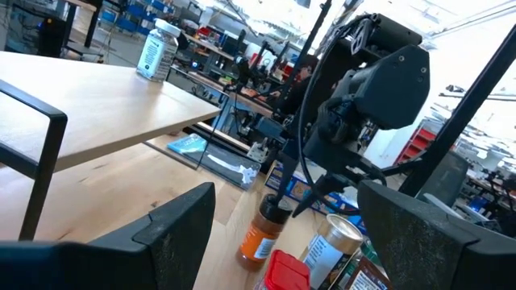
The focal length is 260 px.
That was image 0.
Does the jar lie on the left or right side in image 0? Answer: Left
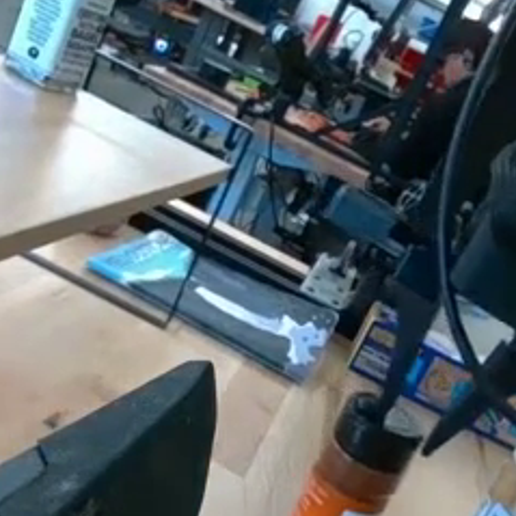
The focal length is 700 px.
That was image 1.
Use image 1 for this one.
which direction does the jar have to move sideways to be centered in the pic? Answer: Right
